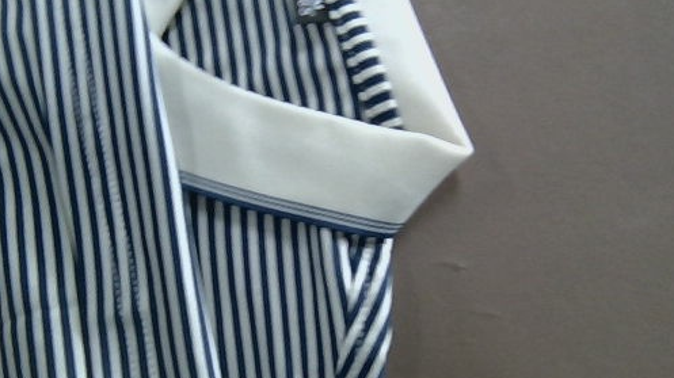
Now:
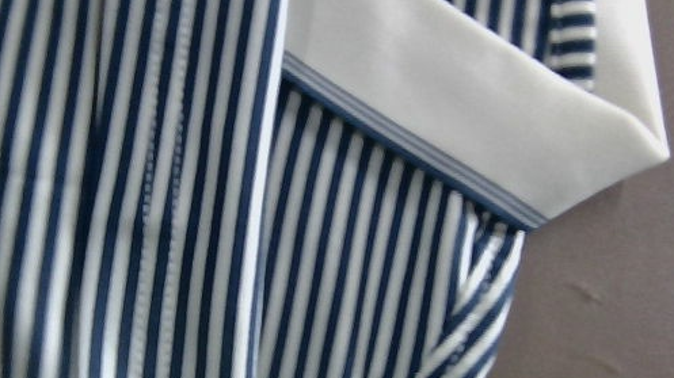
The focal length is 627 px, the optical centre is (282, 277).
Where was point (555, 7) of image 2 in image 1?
[355, 76]
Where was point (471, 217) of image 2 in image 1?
[342, 241]
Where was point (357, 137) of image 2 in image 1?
[251, 212]
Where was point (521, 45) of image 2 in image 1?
[342, 110]
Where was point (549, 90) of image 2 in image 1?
[363, 137]
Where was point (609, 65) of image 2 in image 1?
[408, 103]
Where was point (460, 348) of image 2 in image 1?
[361, 334]
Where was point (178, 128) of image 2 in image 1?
[127, 246]
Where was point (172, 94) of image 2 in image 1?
[117, 226]
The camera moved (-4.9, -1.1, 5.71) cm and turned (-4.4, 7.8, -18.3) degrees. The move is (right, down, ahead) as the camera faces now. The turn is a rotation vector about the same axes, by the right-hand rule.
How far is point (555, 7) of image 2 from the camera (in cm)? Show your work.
Match in image 1: (355, 76)
Lens distortion: small
Without the rotation = (355, 76) rotated by (4.4, -7.8, 18.3) degrees = (339, 46)
Disparity in x = 339 - 555 = -216 px
Pixels from centre = 339 - 282 = 57 px
Depth = (focal length * move right - pixels from centre * move ahead) / disparity = (627 * (-4.9) - 57 * 5.71) / (-216) = (-3072.3 - 325.47) / (-216) = -3397.77 / (-216) = 15.7 cm
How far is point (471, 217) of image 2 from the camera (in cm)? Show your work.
Match in image 1: (342, 241)
Lens distortion: small
Without the rotation = (342, 241) rotated by (4.4, -7.8, 18.3) degrees = (274, 201)
Disparity in x = 274 - 471 = -197 px
Pixels from centre = 274 - 282 = -8 px
Depth = (focal length * move right - pixels from centre * move ahead) / disparity = (627 * (-4.9) - (-8) * 5.71) / (-197) = (-3072.3 - (-45.68)) / (-197) = -3026.62 / (-197) = 15.4 cm
